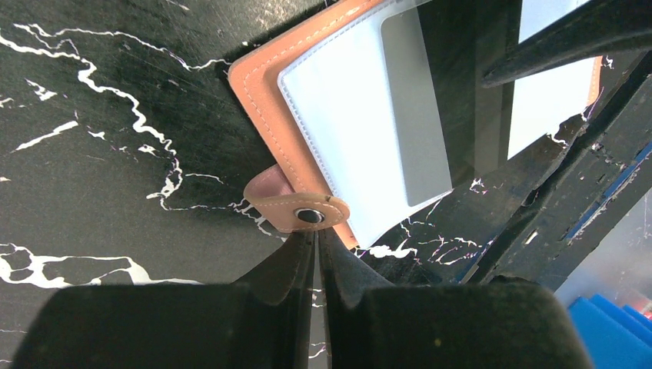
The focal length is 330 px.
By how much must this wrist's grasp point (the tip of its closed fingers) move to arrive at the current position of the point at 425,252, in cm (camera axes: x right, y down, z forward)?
(6.6, 2.1, 4.9)

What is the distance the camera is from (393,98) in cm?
12.0

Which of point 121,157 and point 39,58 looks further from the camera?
point 121,157

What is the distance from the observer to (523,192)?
0.206 meters

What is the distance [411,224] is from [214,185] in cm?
10.7

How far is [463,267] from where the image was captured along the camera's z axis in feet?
0.745

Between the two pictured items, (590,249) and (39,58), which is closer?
(39,58)

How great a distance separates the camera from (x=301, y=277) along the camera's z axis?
0.090 meters

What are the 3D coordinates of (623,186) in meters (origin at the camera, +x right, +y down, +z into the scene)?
(0.236, -0.001, 0.256)

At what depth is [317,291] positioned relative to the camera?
0.585 feet

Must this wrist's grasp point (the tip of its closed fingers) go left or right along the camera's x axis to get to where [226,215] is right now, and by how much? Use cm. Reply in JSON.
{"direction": "left", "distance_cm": 3.4}

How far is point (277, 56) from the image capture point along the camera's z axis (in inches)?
3.92

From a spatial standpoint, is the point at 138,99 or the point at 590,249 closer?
the point at 138,99

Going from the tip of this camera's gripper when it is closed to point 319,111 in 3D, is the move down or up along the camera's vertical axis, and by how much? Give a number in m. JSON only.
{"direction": "up", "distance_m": 0.043}

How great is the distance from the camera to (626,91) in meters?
0.200

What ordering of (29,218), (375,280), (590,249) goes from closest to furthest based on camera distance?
(375,280), (29,218), (590,249)

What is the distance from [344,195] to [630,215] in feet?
1.022

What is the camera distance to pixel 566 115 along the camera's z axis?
163mm

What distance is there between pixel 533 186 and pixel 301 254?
0.177 m

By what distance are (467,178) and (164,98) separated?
0.136 metres

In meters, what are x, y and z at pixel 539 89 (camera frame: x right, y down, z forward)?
(0.098, -0.044, 0.147)

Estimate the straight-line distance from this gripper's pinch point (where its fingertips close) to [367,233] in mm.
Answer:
24

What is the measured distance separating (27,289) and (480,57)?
186 millimetres

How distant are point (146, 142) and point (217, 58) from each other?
1.37 inches

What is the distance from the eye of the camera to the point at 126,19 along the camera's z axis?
0.087 m

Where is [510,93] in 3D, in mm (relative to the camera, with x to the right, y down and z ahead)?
(82, -40, 141)

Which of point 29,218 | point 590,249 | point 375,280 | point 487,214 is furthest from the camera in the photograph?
point 590,249
